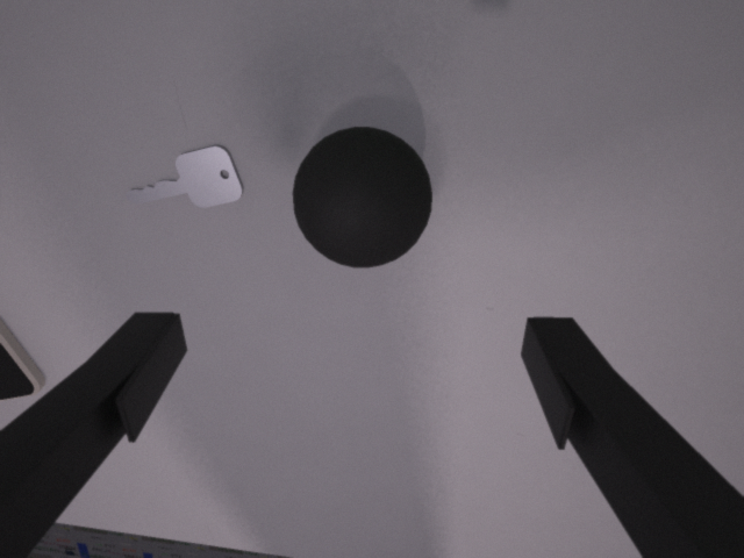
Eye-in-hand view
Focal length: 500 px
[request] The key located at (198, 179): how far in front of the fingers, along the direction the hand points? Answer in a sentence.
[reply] Counting only the direction the gripper points, the key located at (198, 179) is ahead of the jaw tips by 105 mm.
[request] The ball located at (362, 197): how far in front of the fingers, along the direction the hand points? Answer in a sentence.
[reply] Counting only the direction the gripper points, the ball located at (362, 197) is ahead of the jaw tips by 53 mm.
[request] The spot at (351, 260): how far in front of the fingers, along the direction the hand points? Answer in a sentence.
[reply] Counting only the direction the gripper points, the spot at (351, 260) is ahead of the jaw tips by 57 mm.
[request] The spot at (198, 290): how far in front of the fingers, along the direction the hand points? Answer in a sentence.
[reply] Counting only the direction the gripper points, the spot at (198, 290) is ahead of the jaw tips by 110 mm.
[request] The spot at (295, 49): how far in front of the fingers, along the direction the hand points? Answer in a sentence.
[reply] Counting only the direction the gripper points, the spot at (295, 49) is ahead of the jaw tips by 103 mm.
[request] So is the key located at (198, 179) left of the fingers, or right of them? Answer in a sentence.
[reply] The key located at (198, 179) lies to the gripper's left.
